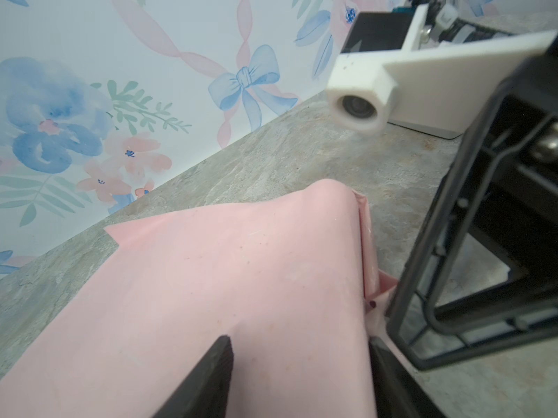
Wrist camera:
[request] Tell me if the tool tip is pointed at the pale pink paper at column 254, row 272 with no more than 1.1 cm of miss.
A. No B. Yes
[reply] A
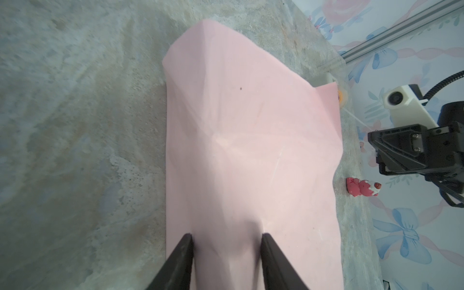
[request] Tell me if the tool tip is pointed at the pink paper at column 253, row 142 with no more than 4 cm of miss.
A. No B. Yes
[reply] A
